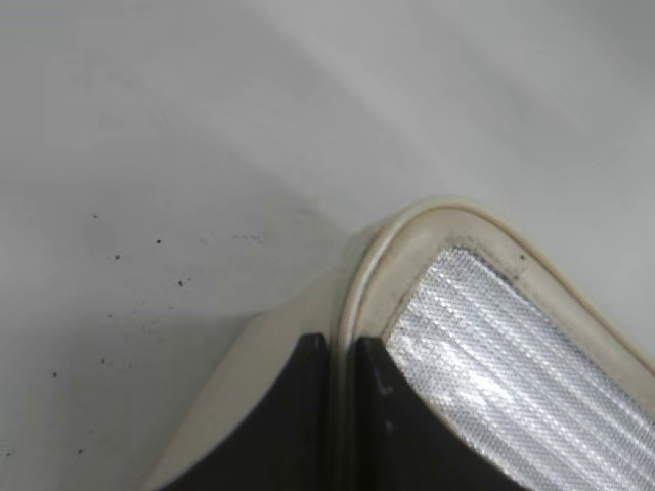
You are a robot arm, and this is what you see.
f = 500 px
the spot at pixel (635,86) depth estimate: 0.30 metres
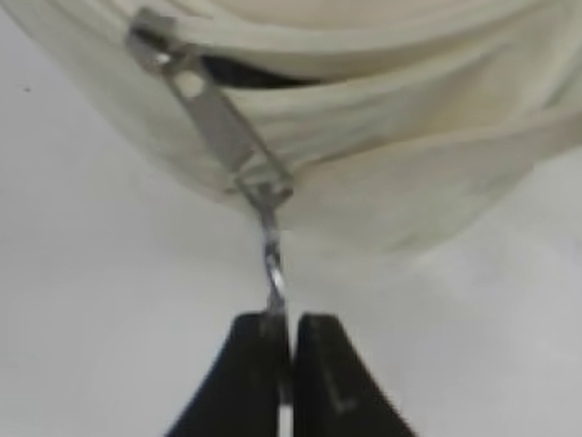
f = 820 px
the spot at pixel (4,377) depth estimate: 0.21 metres
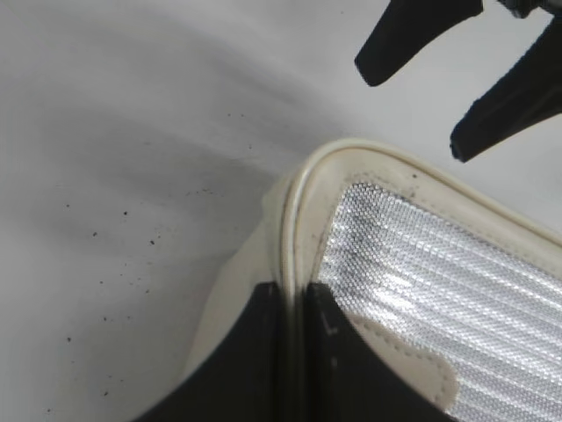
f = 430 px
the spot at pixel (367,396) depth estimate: 0.07 metres
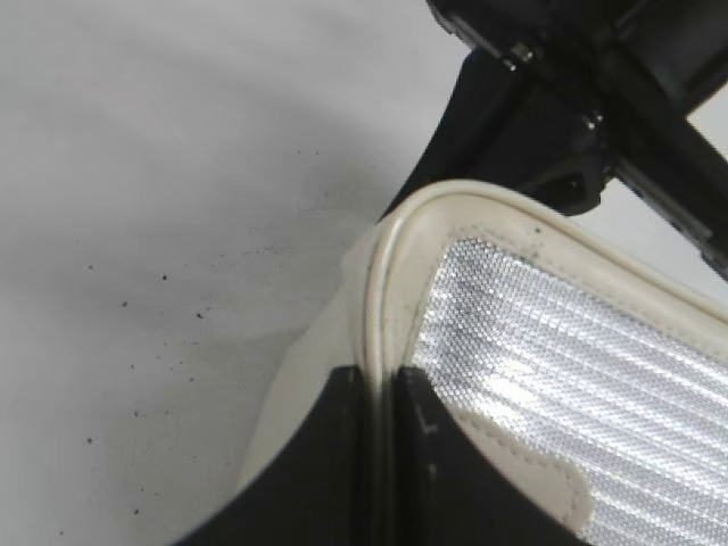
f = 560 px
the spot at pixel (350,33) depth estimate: 0.28 metres
